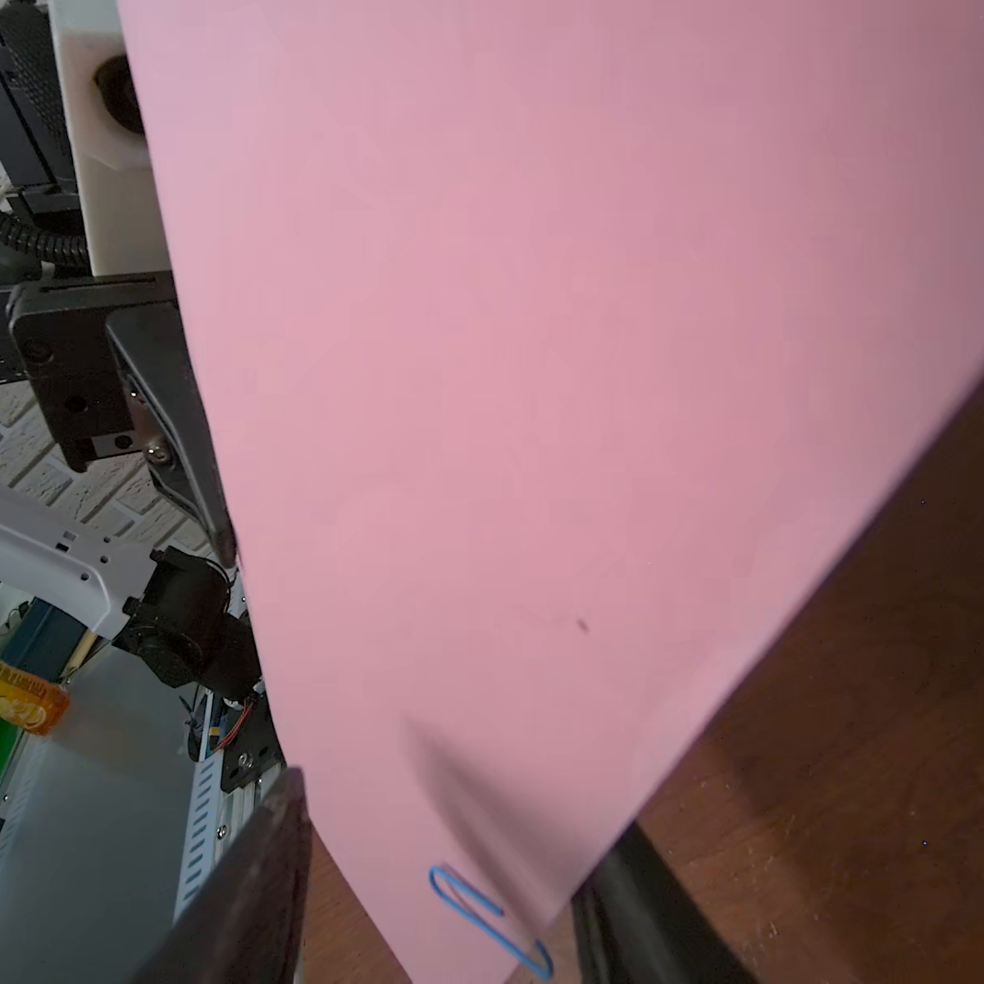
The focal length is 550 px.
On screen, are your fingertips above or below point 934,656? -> The fingertips appear below point 934,656 in the picture.
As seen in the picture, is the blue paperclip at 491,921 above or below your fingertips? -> The blue paperclip at 491,921 appears below the fingertips in the picture.
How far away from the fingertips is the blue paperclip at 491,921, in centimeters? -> The gap is 3.2 cm.
